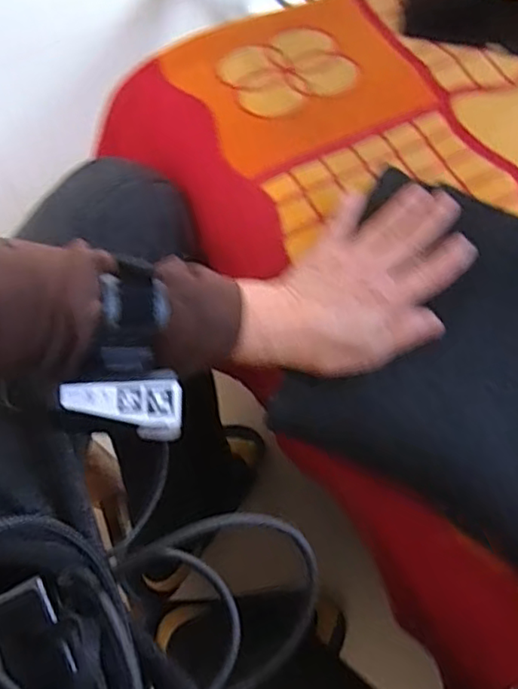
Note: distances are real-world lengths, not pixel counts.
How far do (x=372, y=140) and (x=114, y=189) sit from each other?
0.234 metres

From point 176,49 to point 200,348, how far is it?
1.220 ft

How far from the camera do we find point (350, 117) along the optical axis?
54.0 centimetres

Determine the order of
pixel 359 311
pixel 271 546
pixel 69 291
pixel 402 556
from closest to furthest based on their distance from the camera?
1. pixel 69 291
2. pixel 359 311
3. pixel 402 556
4. pixel 271 546

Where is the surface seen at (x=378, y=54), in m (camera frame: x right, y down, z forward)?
(0.119, -0.291, 0.574)

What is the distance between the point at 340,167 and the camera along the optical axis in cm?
52.4

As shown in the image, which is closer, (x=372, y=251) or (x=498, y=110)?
(x=372, y=251)

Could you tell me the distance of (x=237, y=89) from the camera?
0.555 meters

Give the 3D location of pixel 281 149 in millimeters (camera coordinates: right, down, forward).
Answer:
(20, -177, 527)

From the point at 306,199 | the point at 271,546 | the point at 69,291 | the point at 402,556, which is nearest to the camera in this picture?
the point at 69,291

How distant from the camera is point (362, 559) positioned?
787mm

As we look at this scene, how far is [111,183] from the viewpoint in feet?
1.609

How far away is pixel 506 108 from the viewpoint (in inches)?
21.63

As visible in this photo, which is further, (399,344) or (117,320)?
(399,344)

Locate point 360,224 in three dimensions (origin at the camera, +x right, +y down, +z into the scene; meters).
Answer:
(0.076, -0.091, 0.443)

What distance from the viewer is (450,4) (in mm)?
592

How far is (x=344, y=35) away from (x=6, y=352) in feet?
1.535

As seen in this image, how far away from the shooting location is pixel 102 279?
33.3cm

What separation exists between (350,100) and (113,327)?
34.9 cm

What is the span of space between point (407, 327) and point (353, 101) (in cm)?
25.3

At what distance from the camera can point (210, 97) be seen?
55.0 centimetres

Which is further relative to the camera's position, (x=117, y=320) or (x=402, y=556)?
(x=402, y=556)

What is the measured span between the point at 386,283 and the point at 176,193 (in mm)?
210
